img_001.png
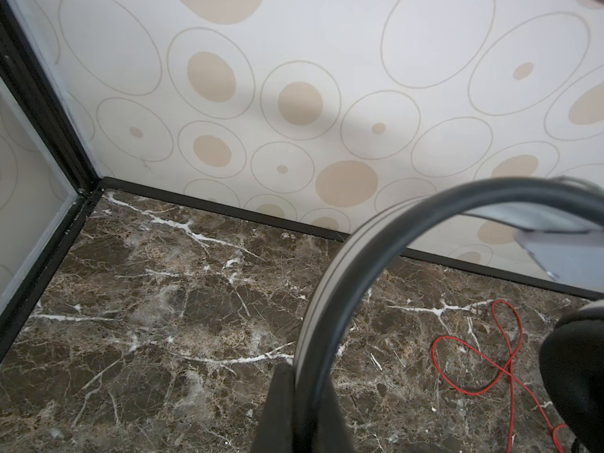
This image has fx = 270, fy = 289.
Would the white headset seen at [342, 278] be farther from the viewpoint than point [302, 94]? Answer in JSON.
{"estimate": false}
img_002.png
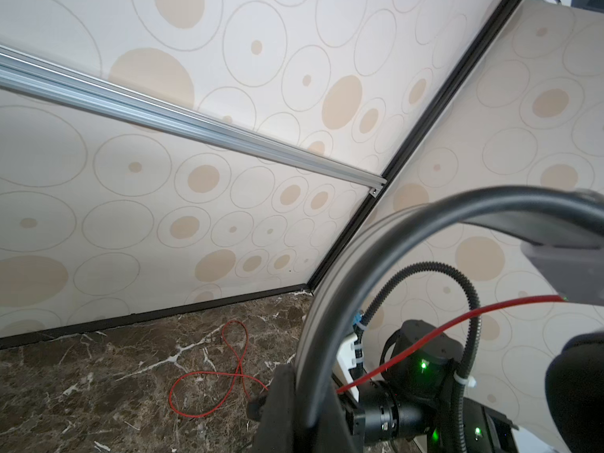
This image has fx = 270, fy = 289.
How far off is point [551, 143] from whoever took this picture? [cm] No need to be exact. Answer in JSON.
{"estimate_cm": 59}
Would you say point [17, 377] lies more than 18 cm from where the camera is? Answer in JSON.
{"estimate": true}
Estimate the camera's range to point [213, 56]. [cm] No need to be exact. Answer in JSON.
{"estimate_cm": 37}
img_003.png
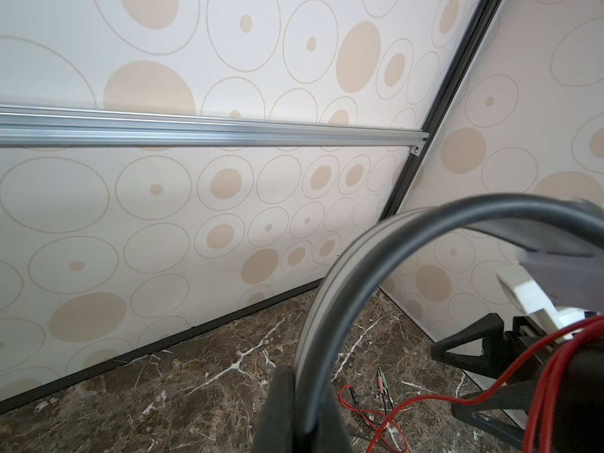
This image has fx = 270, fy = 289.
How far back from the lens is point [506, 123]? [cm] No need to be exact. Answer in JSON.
{"estimate_cm": 60}
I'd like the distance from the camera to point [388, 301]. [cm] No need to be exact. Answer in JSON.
{"estimate_cm": 81}
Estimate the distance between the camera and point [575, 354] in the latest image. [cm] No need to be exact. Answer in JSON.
{"estimate_cm": 13}
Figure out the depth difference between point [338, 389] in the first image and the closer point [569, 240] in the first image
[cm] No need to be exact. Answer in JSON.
{"estimate_cm": 29}
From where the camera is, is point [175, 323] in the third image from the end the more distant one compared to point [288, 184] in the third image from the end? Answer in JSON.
{"estimate": false}
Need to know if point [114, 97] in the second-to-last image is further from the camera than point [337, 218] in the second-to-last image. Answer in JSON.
{"estimate": false}
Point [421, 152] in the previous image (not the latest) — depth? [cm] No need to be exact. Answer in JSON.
{"estimate_cm": 78}
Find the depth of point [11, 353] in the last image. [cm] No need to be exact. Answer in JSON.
{"estimate_cm": 40}
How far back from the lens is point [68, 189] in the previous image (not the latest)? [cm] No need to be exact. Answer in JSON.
{"estimate_cm": 38}
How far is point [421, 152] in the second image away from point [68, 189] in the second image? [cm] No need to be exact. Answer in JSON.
{"estimate_cm": 81}
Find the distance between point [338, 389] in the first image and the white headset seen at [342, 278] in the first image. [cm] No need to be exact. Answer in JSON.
{"estimate_cm": 37}
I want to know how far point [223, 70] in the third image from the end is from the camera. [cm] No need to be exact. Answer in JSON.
{"estimate_cm": 32}
